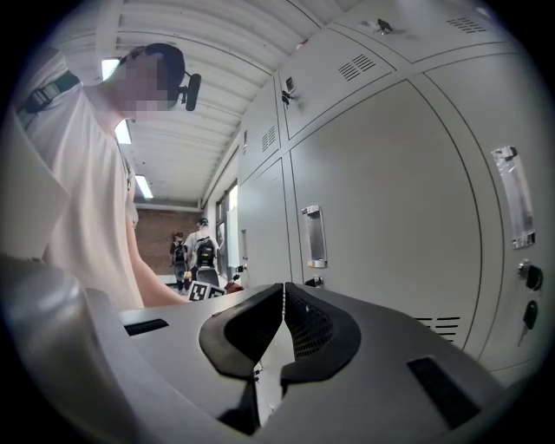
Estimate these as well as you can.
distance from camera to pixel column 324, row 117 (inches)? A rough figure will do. It's 8in away.
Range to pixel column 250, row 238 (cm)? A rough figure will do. It's 41cm away.
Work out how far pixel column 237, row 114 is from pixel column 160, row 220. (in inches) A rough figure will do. About 139in, straight-line.
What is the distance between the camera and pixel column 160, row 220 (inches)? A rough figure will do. 118in, roughly.
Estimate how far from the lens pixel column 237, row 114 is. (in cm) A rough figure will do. 148cm.
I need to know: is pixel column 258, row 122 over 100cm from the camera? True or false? False
